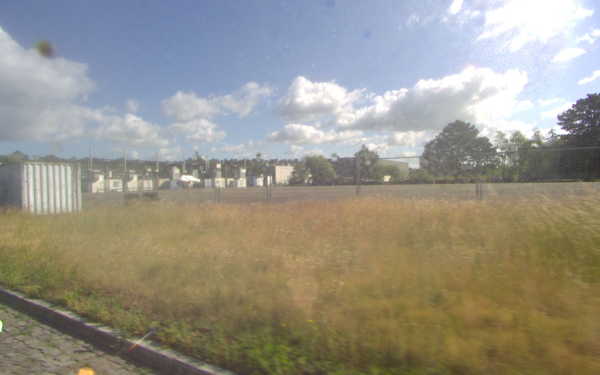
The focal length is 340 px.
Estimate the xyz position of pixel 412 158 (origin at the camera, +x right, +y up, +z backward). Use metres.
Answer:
(3.29, 0.83, -9.99)

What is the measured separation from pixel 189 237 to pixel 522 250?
19.9 feet

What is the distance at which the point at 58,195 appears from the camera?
1691cm

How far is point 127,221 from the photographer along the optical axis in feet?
30.9

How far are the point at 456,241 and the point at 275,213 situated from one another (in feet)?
15.9

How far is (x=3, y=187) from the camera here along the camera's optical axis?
17351mm

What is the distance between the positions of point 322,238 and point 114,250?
3.59 meters

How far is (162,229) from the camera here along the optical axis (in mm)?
8351

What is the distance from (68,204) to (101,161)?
227 feet

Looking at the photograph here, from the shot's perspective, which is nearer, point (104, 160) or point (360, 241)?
point (360, 241)

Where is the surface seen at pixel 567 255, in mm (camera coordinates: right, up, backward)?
(3140, -762, -3969)

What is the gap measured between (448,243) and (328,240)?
1933 mm

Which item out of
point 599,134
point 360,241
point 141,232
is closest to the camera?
point 360,241

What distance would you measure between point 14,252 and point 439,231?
26.3 ft

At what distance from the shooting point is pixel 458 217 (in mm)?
5493

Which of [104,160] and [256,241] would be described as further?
[104,160]

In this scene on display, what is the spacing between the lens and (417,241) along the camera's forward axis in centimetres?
478

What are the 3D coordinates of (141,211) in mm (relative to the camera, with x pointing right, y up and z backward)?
(-4871, -694, -10647)

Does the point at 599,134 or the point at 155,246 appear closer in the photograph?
the point at 155,246

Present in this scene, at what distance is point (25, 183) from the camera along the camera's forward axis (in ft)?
51.7

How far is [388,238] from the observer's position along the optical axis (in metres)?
5.31

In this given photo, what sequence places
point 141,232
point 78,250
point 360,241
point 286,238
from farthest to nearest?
point 141,232, point 78,250, point 286,238, point 360,241

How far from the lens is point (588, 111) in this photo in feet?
254
